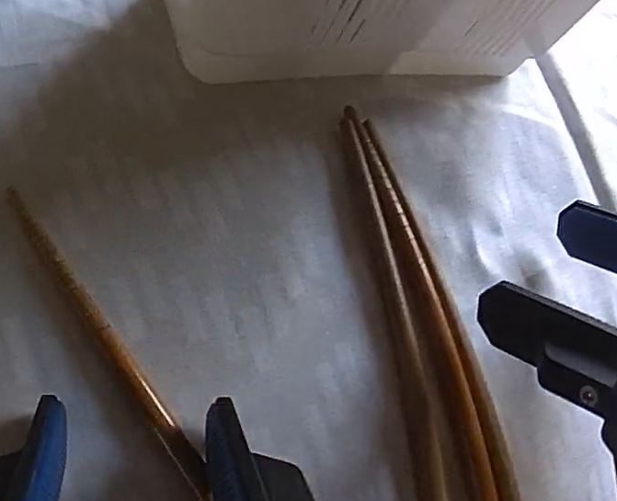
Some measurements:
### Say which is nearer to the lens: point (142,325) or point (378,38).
point (142,325)

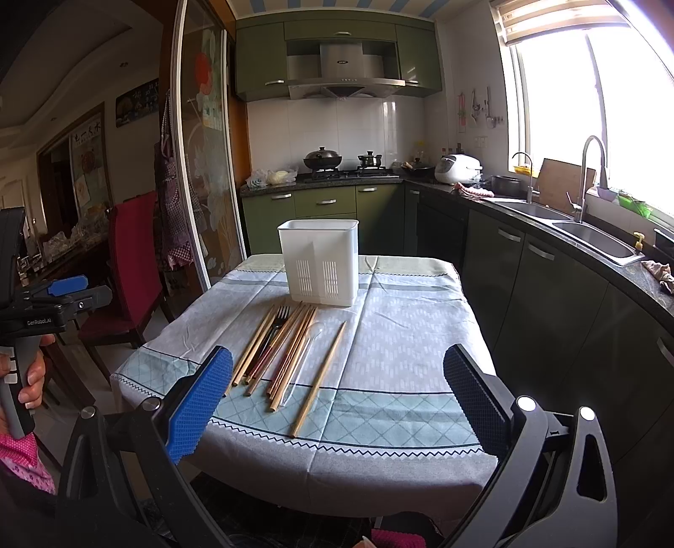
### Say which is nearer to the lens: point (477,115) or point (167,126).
point (167,126)

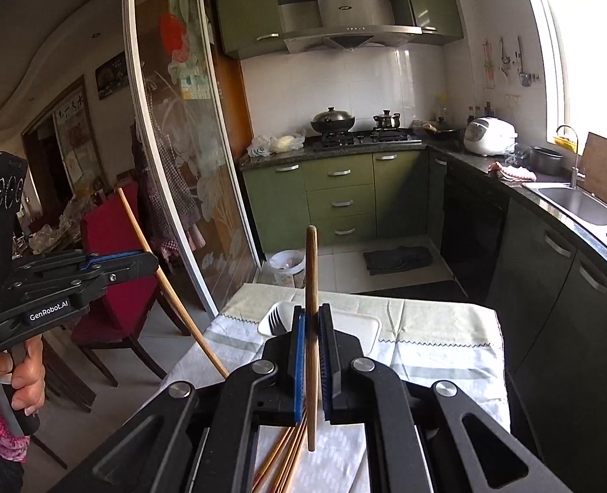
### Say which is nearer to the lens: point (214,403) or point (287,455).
point (214,403)

